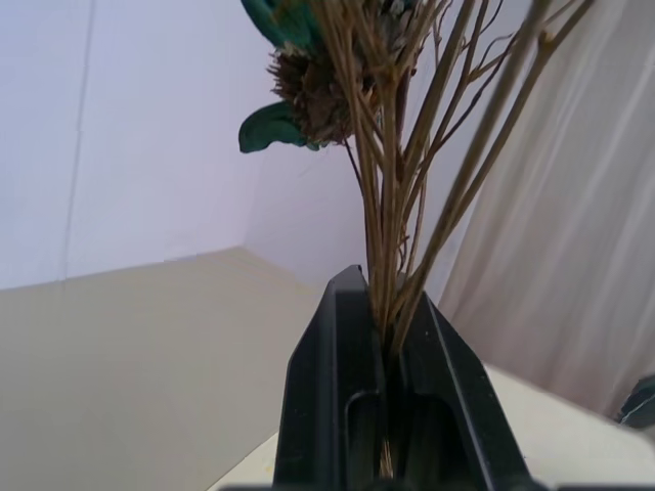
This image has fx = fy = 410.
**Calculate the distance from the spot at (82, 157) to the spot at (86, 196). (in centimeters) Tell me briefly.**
Roughly 5.6 cm in a straight line.

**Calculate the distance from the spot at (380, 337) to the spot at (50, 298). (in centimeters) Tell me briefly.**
Roughly 59.2 cm in a straight line.

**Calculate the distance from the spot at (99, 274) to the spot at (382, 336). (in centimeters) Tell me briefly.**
Roughly 64.7 cm in a straight line.

